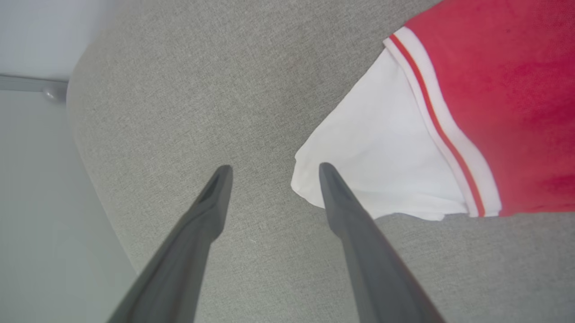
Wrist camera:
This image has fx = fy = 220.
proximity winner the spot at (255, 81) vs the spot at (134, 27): the spot at (255, 81)
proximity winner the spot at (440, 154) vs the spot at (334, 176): the spot at (334, 176)
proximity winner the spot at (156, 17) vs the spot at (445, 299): the spot at (445, 299)
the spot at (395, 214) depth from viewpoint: 0.164m
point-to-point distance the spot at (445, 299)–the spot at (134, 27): 0.371m
